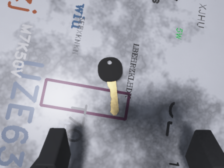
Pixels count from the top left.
Now determine: the spot at pixel <197, 25> or the spot at pixel <18, 138>, which is farther from the camera? Answer in a sentence. That would be the spot at pixel <197, 25>.
Less than 5.9 centimeters from the camera: is that where the key @ <111, 78> is? Write 1 for yes and 0 for no. 0
I want to know how far the spot at pixel <167, 10> is from the camera. Tell me briefly. About 15.7 centimeters from the camera.
